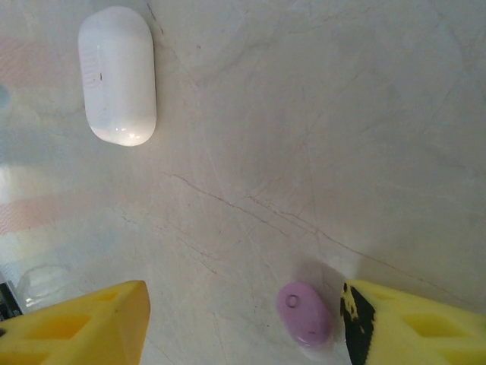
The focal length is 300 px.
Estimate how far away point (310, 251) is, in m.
0.104
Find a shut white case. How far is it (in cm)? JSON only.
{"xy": [118, 76], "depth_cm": 12.5}
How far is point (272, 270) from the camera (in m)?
0.116
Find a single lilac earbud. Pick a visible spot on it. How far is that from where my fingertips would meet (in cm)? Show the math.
Where the fingertips would meet: pixel (244, 296), depth ≈ 9.3 cm
Single lilac earbud: pixel (304, 313), depth ≈ 9.9 cm
Ahead = object depth - fingertip depth = 9.9 - 9.3 = 0.6 cm
Right of the fingertips ≈ 2.0 cm
Down from the fingertips ≈ 0.8 cm
Distance = √(ahead² + right² + down²) = √(0.6² + 2.0² + 0.8²) = 2.2 cm
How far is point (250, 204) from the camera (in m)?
0.117
